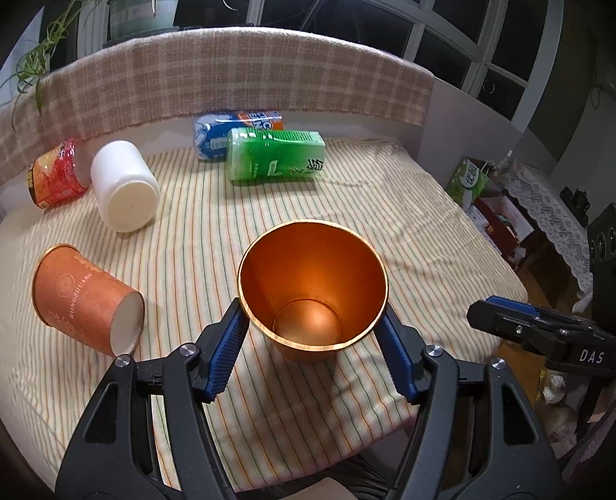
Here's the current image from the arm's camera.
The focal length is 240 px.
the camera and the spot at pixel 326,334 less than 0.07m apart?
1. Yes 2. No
2
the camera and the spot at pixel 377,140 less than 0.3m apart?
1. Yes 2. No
2
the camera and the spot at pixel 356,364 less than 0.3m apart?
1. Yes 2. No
1
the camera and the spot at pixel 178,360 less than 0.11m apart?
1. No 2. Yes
2
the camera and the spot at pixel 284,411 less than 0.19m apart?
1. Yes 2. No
1
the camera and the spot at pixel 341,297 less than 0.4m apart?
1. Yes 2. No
1
